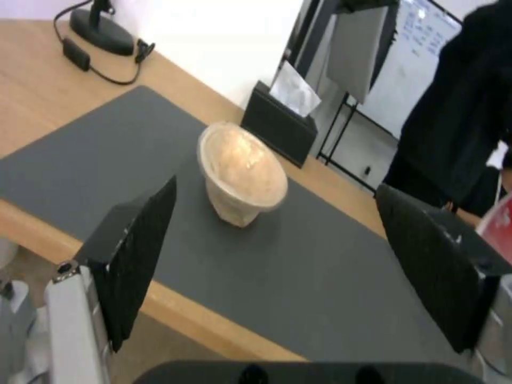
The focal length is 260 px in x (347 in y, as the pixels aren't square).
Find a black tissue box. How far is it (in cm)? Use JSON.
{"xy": [290, 134], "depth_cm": 70.9}
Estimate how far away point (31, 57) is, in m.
0.453
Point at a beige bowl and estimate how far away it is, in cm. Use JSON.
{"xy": [244, 175], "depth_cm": 47.8}
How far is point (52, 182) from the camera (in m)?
0.304
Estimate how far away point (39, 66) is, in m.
0.444
